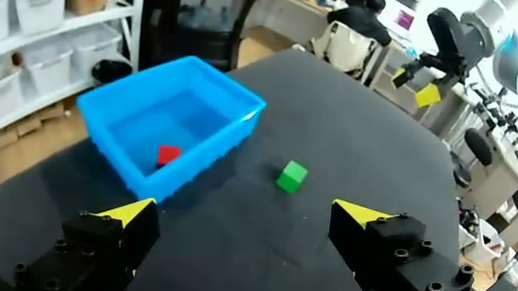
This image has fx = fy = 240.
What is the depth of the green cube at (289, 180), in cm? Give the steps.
Real span ≈ 4.3 cm
Opposite edges: (283, 190), (300, 165)
Span in pixels = √((300 - 283)² + (190 - 165)²) = 30 px
Distance = focal length × real span / span in pixels = 240 × 4.3 / 30 = 34.4 cm
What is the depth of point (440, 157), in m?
0.549
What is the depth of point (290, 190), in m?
0.333
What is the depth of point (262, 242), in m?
0.262
